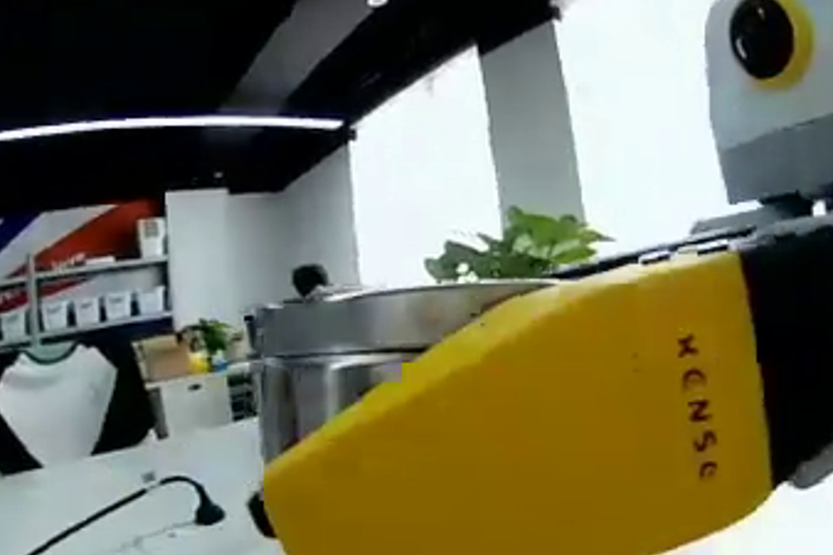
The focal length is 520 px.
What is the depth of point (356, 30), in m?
2.860
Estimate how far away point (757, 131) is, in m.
0.108
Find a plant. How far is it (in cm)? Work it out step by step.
Pixel: (536, 245)
Edges: (443, 246), (606, 239)
Size in pixels = √((606 - 443)² + (246 - 239)²) = 163 px
Physical size ≈ 30.9 cm
Distance = focal length × physical size / size in pixels = 520 × 30.9 / 163 = 98.6 cm
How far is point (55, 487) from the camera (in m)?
0.643
